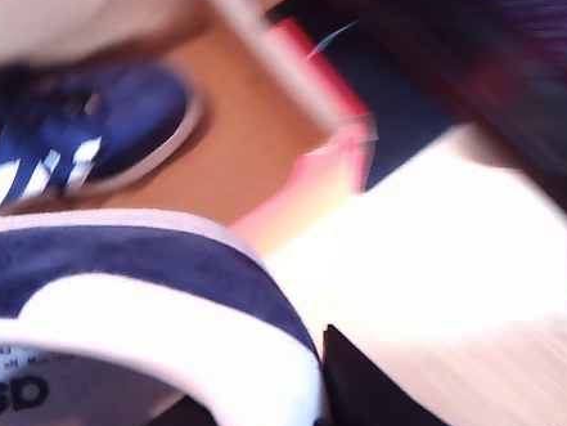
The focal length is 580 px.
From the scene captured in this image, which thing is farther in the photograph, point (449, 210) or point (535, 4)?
point (449, 210)

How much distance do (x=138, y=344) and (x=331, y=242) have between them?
358 millimetres

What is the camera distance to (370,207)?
448mm

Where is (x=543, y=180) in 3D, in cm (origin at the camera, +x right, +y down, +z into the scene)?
(14.3, -1.8, 32.3)

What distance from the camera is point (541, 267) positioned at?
429 millimetres

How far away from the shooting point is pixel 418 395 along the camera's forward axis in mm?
392

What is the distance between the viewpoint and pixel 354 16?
0.376m

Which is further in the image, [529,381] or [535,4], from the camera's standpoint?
[529,381]

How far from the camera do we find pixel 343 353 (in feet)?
0.375

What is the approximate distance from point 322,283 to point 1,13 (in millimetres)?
282

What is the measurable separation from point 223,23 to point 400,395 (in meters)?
0.384

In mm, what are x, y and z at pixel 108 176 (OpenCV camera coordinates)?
(-121, -25, 405)

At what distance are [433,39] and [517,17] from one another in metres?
0.057

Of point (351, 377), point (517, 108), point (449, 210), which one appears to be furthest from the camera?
point (449, 210)

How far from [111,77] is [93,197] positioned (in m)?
0.091

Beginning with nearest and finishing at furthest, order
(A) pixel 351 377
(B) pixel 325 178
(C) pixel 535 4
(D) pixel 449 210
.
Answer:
(A) pixel 351 377 < (C) pixel 535 4 < (B) pixel 325 178 < (D) pixel 449 210

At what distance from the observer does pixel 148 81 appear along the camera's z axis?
435 millimetres

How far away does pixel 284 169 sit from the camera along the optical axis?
1.459ft

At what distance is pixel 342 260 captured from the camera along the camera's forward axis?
43.0 cm

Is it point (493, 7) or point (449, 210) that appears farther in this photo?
point (449, 210)

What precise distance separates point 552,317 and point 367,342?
133 mm

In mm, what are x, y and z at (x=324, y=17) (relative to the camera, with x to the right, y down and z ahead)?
(35, -168, 504)

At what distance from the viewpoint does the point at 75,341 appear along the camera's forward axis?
0.083 meters
